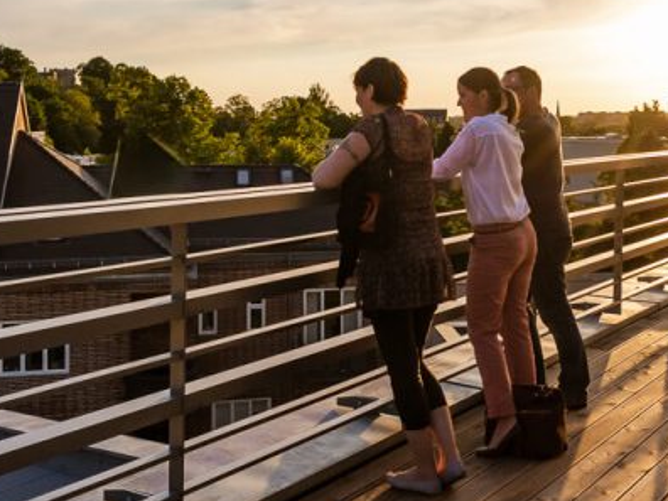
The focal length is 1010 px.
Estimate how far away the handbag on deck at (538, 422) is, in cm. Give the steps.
Edge pixels: (540, 384), (540, 460)
Real size ≈ 32.4 cm
Size in pixels = 460 - 384 = 76 px
Distance = focal length × real size / size in pixels = 1010 × 32.4 / 76 = 430.6 cm
